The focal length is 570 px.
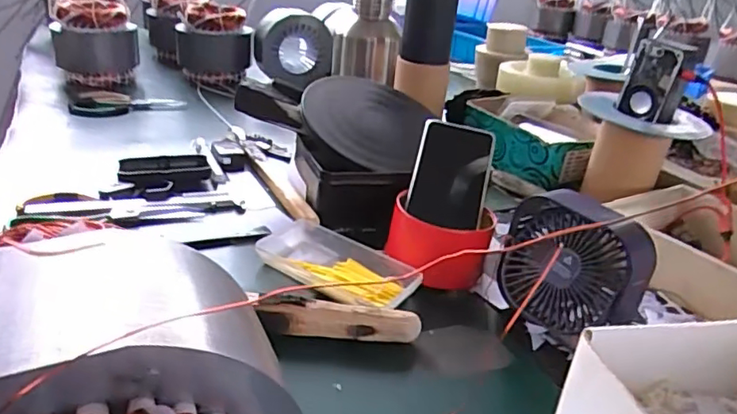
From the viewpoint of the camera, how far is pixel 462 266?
593 mm

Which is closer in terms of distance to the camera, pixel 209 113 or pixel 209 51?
pixel 209 113

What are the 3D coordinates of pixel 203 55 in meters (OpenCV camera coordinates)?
(-0.353, -0.322, 1.204)

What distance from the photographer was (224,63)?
3.923 ft

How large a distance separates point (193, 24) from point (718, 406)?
40.94 inches

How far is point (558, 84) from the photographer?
1.013 meters

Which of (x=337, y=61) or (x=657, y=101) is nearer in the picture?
(x=657, y=101)

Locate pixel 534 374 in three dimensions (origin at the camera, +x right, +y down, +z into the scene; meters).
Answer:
(0.135, 0.137, 0.472)

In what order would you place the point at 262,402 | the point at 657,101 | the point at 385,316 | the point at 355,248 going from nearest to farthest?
1. the point at 262,402
2. the point at 385,316
3. the point at 355,248
4. the point at 657,101

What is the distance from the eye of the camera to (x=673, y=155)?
81.0cm

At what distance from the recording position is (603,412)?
38.8cm

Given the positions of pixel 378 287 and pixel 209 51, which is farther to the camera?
pixel 209 51

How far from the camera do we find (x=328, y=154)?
0.697 metres

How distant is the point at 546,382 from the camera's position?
1.529 feet

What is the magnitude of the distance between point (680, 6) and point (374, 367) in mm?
1639

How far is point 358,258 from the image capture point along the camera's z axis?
59.0 cm

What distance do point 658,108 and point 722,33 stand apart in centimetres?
108.8

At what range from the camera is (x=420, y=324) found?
49.0 centimetres

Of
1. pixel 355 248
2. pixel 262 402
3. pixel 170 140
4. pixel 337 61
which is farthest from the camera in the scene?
pixel 337 61

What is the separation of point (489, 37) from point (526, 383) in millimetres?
926

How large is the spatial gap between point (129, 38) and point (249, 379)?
110.0 centimetres

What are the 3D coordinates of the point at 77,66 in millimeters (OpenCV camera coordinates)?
(-551, -266, 1056)
